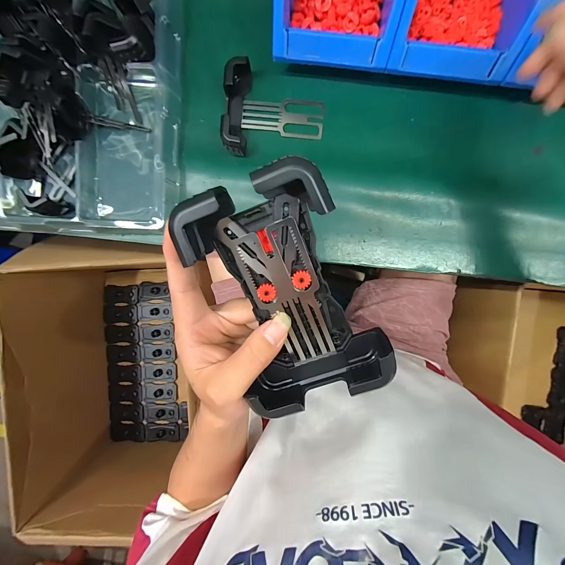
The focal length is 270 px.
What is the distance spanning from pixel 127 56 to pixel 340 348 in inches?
15.14

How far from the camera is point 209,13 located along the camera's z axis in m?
0.327

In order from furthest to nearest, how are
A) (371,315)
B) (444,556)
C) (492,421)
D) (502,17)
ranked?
(371,315)
(502,17)
(492,421)
(444,556)

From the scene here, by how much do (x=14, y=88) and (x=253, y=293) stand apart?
355 millimetres

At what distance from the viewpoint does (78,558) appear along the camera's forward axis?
1246 millimetres

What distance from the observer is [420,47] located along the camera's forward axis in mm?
276

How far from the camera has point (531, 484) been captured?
0.197m

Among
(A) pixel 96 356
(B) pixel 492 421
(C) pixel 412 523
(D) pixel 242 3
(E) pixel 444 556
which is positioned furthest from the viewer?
(A) pixel 96 356

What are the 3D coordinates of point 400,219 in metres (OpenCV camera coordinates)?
(0.144, -0.077, 0.333)

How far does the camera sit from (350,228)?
0.337 meters

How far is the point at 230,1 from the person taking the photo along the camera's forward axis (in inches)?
12.92

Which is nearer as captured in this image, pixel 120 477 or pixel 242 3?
pixel 242 3

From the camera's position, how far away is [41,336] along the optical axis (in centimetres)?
67.2

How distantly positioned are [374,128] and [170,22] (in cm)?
26.2

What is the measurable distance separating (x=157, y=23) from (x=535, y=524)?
0.548 m

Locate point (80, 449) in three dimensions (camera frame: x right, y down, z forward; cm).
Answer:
(-57.9, 47.9, 78.3)

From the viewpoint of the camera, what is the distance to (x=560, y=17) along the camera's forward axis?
21.1 centimetres

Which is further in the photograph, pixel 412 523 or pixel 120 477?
pixel 120 477

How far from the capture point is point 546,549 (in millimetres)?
159

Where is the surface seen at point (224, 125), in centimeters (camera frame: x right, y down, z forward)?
(-6.4, -17.4, 30.3)

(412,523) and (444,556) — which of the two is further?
(412,523)

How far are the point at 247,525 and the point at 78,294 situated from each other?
80.2 centimetres

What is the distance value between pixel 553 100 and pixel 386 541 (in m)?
0.367
